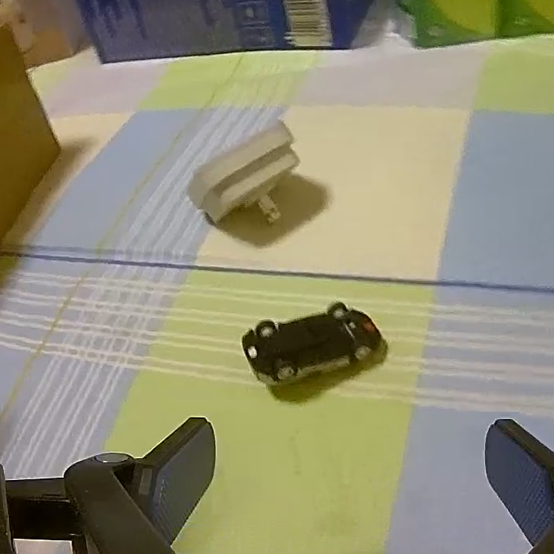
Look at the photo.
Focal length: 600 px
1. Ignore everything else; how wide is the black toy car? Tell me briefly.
About 31 mm, judging by the image.
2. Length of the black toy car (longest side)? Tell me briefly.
About 66 mm, I think.
